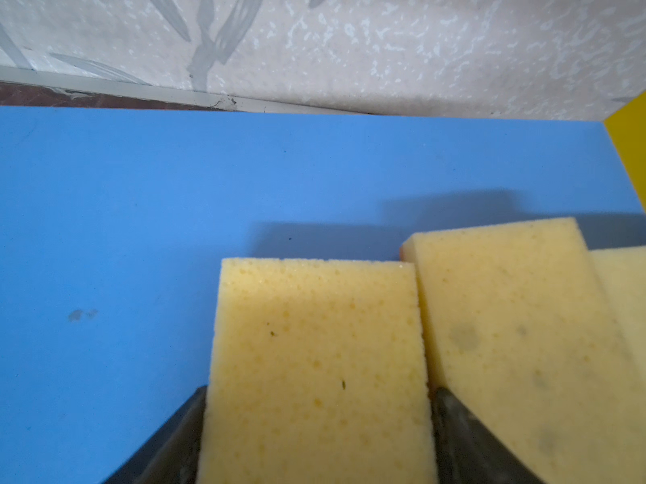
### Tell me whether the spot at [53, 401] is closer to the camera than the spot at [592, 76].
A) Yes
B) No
A) Yes

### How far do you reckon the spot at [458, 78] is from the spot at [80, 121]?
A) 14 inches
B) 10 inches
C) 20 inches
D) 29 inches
A) 14 inches

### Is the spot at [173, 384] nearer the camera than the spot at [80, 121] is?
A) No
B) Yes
B) Yes

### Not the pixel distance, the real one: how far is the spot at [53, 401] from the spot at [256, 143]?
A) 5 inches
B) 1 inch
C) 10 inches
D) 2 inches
A) 5 inches

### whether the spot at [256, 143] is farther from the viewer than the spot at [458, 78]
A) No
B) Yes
A) No

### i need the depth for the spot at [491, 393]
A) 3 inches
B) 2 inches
A) 3 inches

